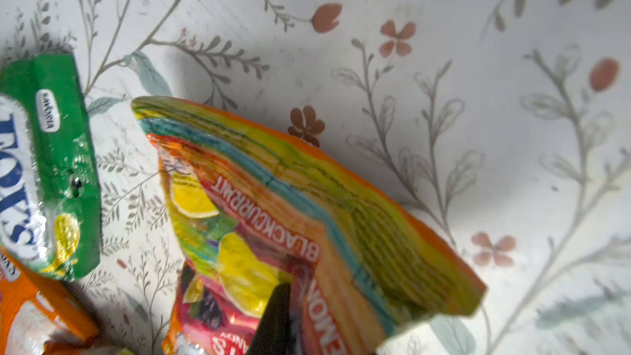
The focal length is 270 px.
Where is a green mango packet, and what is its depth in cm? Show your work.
Location: (21, 194)
Edge pixels: (21, 60), (21, 262)
Span in pixels = 262 - 60 = 202 px
Actual span ~ 11.8 cm
Depth = focal length * actual span / span in pixels = 270 * 11.8 / 202 = 15.8 cm
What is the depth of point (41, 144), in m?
0.16
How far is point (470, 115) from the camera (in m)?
0.09
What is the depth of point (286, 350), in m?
0.07
